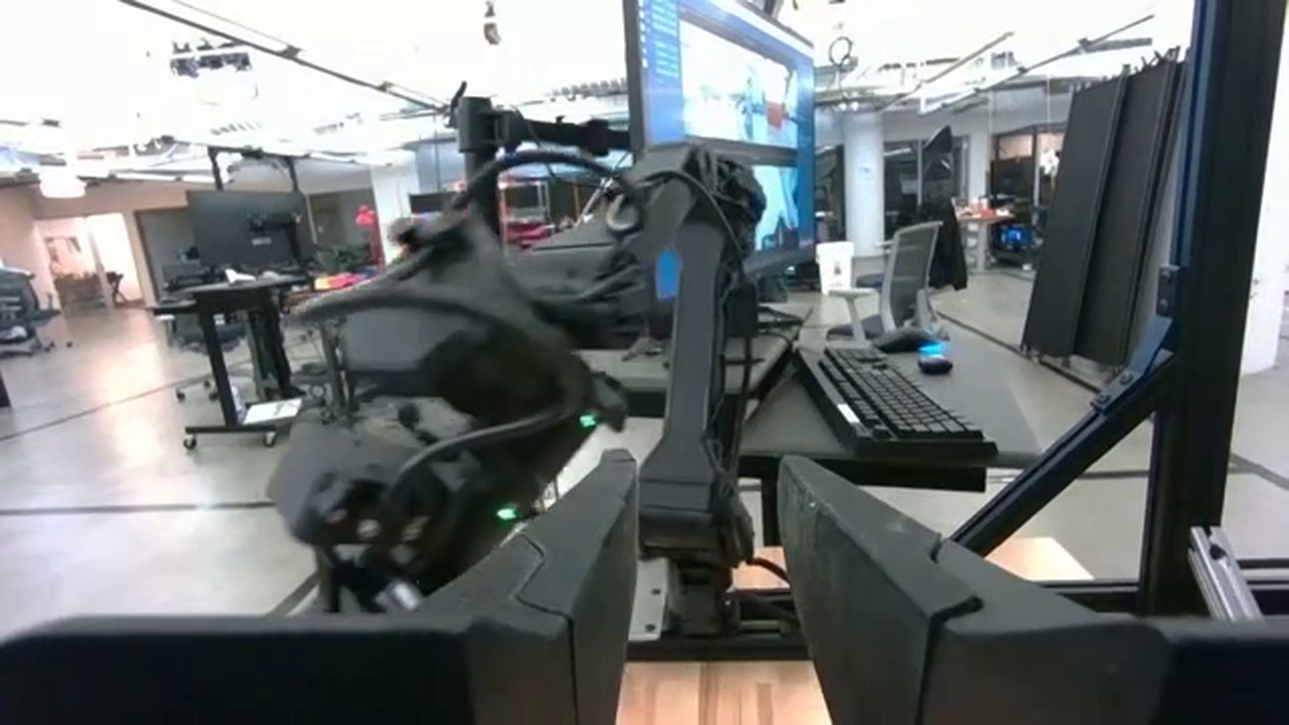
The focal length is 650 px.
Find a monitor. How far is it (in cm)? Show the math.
Position in the image: (252, 238)
Opposite edges: (250, 192), (250, 270)
Span in the image = 270 - 192 = 78 px
True span ≈ 45.3 cm
Depth = focal length × true span / span in the image = 650 × 45.3 / 78 = 377.5 cm
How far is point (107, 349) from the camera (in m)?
5.357
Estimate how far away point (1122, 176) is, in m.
3.530
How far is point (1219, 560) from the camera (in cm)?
45.7
